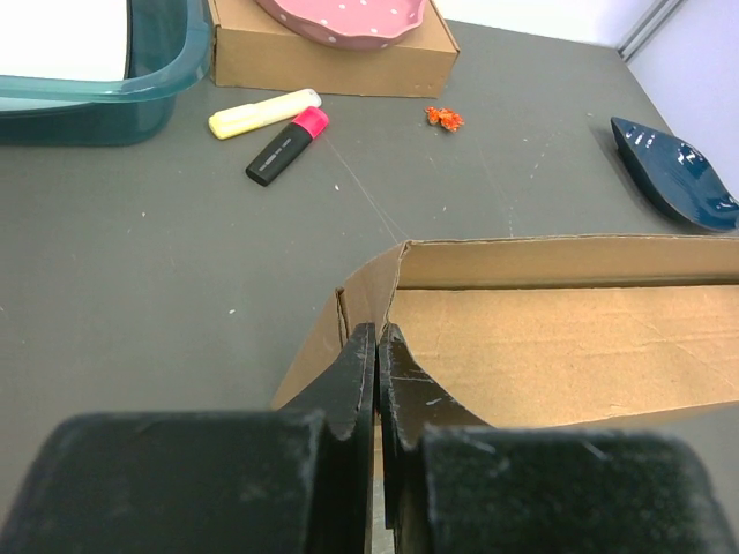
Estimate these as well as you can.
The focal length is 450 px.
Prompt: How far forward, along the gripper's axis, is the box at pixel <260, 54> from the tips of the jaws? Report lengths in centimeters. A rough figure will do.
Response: roughly 35 centimeters

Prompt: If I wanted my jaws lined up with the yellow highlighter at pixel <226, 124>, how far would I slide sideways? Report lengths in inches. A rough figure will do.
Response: 5 inches left

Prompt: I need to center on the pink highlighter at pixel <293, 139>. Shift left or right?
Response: left

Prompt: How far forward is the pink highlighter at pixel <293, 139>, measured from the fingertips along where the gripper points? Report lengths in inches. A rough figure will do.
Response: roughly 11 inches

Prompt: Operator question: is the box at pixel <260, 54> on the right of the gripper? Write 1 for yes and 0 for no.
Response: 0

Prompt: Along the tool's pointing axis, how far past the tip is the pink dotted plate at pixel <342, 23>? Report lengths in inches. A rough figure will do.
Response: roughly 15 inches

